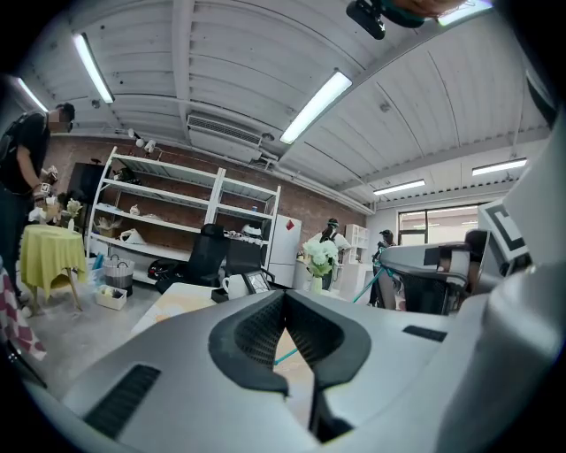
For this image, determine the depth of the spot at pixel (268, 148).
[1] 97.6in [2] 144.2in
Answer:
1
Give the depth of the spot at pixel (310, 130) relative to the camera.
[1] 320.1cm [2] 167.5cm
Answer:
2
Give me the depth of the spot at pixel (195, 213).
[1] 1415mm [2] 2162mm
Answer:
2
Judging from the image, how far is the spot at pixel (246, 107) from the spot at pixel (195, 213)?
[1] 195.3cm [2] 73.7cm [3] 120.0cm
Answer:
1
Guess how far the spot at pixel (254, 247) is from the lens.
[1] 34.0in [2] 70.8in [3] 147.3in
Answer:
2
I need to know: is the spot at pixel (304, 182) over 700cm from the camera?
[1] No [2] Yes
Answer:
1
